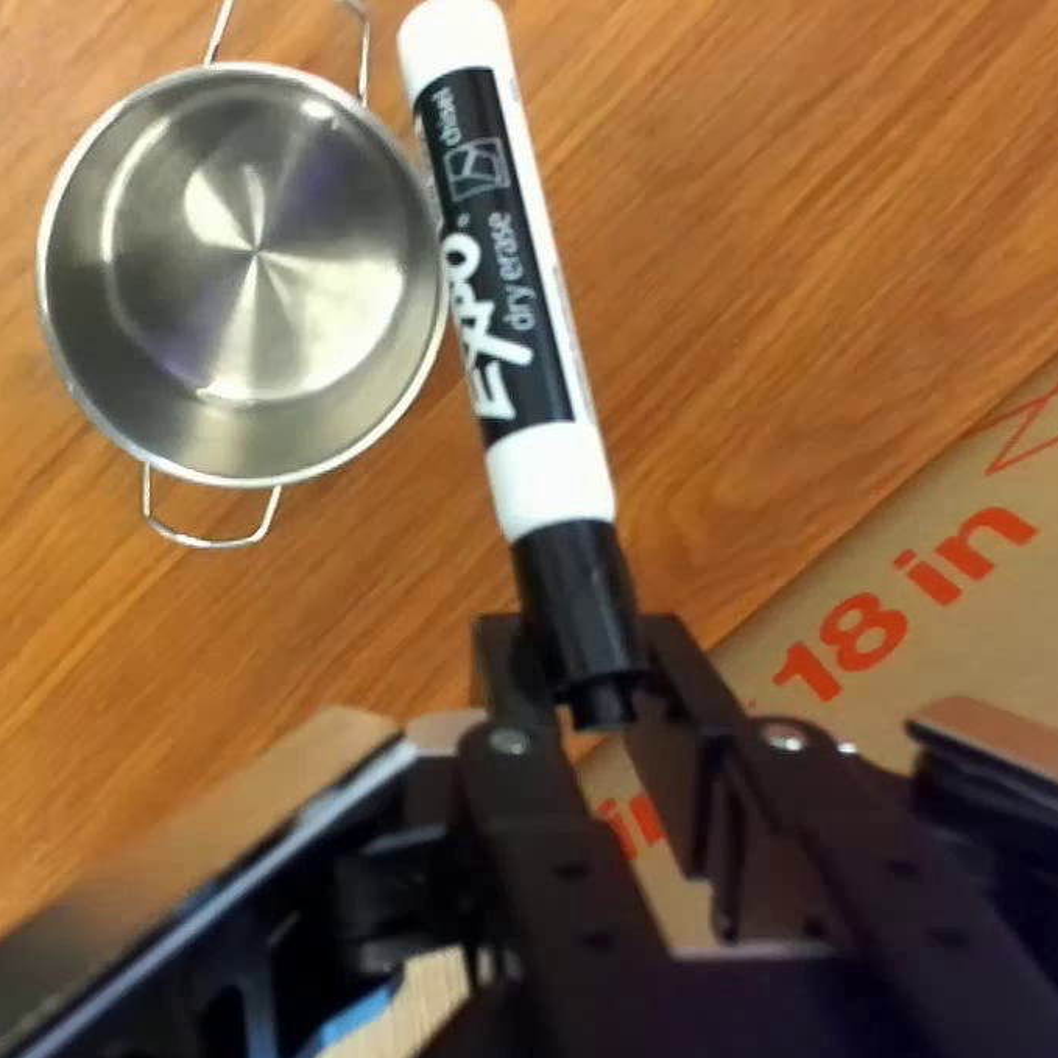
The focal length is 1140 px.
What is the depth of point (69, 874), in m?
0.396
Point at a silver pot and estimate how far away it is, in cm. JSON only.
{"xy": [240, 275], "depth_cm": 32.3}
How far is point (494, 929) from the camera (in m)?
0.104
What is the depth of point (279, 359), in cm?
33.0
